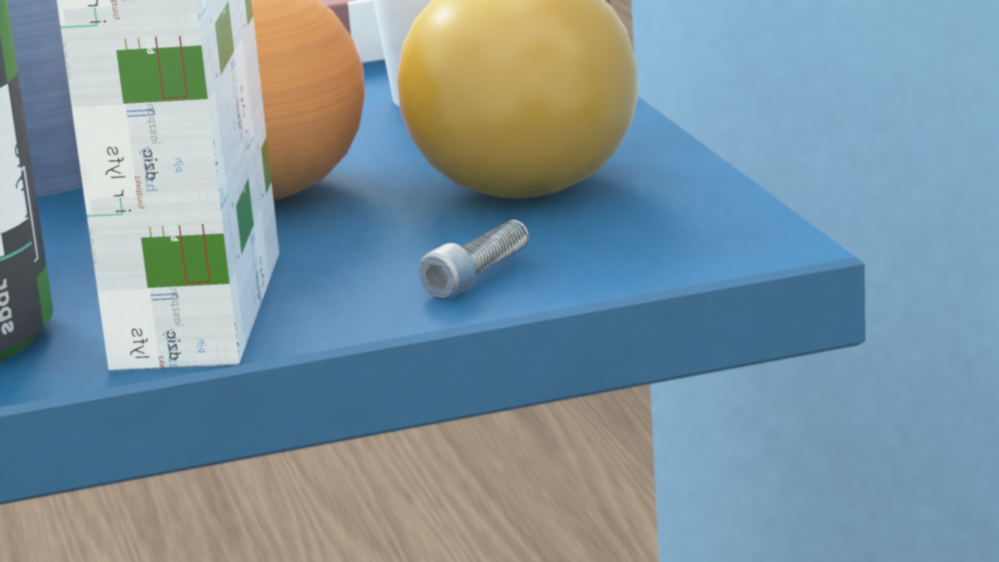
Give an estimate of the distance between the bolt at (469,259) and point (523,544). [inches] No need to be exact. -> 47 in
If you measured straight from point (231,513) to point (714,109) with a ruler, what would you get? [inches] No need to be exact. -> 30 in
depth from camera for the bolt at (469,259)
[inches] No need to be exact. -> 28 in
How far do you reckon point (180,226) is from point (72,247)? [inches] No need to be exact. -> 5 in
